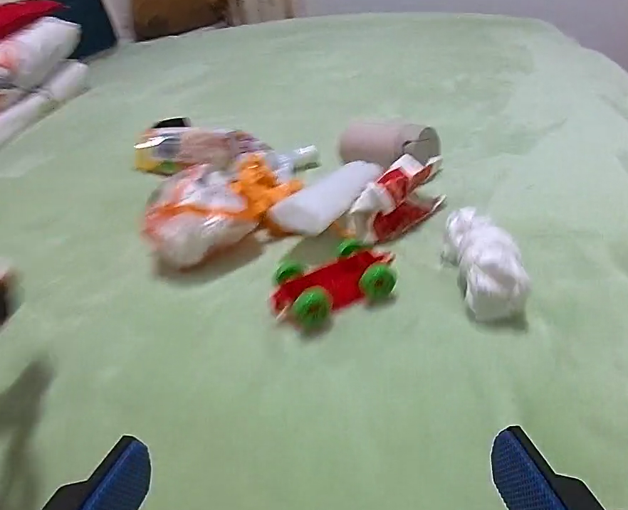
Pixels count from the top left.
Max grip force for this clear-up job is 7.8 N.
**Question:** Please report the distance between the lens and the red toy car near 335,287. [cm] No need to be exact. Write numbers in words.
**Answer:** Twenty-four centimetres.

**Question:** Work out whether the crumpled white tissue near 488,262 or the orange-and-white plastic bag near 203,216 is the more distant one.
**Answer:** The orange-and-white plastic bag.

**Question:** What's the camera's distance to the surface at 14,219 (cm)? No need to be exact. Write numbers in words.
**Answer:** Forty-seven centimetres.

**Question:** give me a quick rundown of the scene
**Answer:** A loose pile of small items and litter sits on a pale green cloth-like surface, including crumpled wrappers, a cardboard tube and a toy on wheels. A crumpled white item lies off to the right, and some folded or stacked items are at the upper left. Two dark gripper tips with blue pads show at the bottom edge.

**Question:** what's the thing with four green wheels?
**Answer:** It's a small toy car with a red body.

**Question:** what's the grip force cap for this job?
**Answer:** The grip force is capped at 7.8 N.

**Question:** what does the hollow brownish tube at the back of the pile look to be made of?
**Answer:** Cardboard

